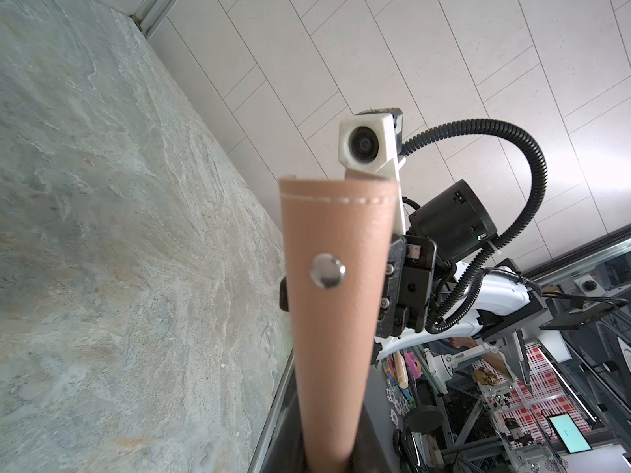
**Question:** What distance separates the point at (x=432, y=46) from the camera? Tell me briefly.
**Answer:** Close to 59.0 centimeters.

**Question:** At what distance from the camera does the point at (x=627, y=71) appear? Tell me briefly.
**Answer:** Maybe 53.6 centimeters.

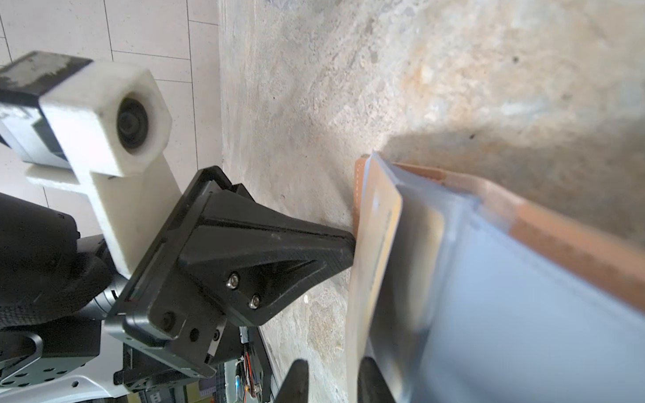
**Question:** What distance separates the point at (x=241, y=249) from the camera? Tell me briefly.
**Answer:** Close to 13.7 centimeters.

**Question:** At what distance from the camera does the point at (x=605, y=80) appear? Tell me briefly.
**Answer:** Maybe 6.2 centimeters.

